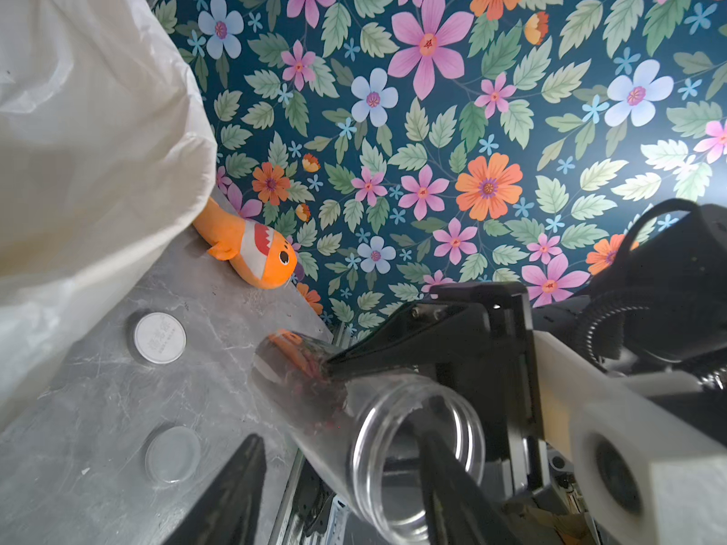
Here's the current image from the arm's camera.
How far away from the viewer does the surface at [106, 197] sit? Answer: Approximately 5.7 inches.
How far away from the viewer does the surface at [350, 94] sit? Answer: Approximately 21.7 inches.
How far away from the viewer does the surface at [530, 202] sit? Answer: Approximately 23.5 inches.
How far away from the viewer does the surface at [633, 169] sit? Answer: Approximately 21.8 inches.
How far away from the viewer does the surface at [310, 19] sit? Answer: Approximately 20.0 inches.
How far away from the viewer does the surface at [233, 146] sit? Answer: Approximately 24.2 inches.
